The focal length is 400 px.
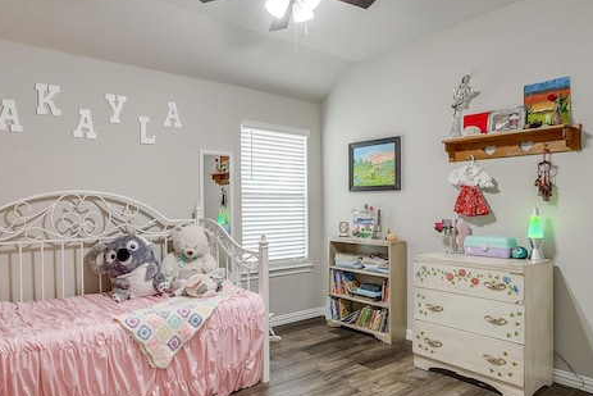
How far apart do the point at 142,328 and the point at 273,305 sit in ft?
6.24

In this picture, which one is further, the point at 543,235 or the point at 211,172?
the point at 211,172

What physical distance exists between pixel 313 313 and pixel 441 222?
5.30ft

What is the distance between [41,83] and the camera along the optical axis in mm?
2583

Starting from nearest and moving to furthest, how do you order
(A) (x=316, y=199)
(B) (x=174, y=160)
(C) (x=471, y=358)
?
(C) (x=471, y=358)
(B) (x=174, y=160)
(A) (x=316, y=199)

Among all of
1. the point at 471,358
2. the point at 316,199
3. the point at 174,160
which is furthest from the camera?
the point at 316,199

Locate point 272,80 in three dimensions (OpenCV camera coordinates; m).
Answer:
(-0.23, -1.07, 3.71)

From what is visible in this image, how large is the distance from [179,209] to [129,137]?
0.68 m

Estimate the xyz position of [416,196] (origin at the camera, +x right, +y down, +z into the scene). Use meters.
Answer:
(0.99, -0.01, 3.47)

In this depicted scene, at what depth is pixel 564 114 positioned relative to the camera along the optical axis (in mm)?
2719

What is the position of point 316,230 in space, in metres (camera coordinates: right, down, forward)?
(0.20, 0.34, 4.23)

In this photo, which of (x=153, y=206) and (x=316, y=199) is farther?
(x=316, y=199)

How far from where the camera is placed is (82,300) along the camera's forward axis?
2450 millimetres

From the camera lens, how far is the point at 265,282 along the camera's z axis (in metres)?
2.65

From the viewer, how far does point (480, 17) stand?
10.2 feet

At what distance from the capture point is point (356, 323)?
365cm

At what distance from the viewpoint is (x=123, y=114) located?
296 cm

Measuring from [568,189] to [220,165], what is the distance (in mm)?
2496

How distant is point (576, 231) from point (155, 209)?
113 inches

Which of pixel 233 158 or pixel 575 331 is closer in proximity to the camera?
pixel 575 331

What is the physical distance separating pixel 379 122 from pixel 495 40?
1048 millimetres

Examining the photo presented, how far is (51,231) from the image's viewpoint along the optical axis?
257cm

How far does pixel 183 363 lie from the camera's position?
2.18 meters
